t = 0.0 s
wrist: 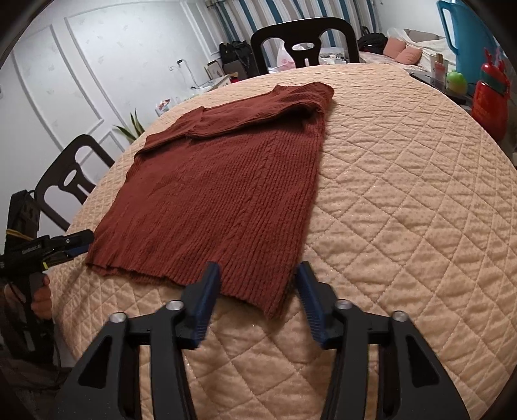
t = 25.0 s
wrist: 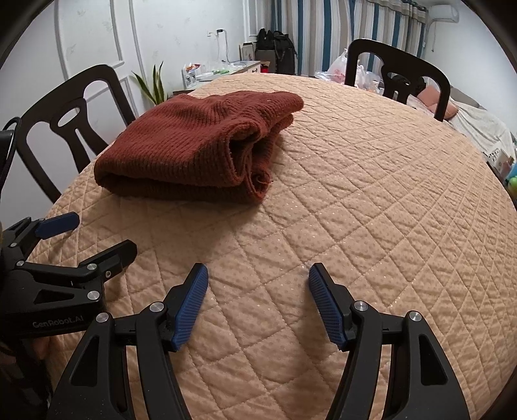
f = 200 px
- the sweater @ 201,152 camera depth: 4in
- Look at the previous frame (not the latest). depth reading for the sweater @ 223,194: 7in
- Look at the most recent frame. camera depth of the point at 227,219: 5in
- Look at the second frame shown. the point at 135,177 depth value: 5in
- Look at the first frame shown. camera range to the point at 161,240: 7in
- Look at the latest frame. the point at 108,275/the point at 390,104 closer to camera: the point at 108,275
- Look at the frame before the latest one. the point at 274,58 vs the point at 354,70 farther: the point at 274,58
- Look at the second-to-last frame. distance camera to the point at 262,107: 11in
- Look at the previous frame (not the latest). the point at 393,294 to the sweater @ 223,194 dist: 6in
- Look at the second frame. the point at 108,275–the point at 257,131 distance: 5in
